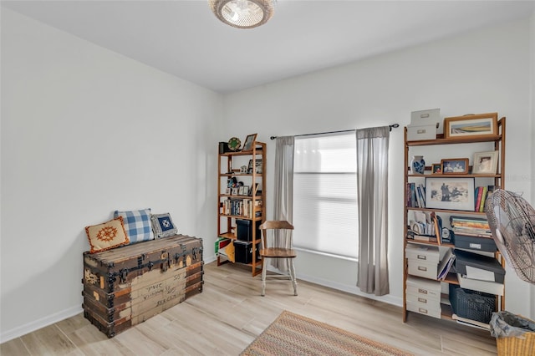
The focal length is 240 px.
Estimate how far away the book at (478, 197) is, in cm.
215.2
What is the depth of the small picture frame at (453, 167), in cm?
222.9
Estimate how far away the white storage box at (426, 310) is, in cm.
228.3
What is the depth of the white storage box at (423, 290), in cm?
230.7
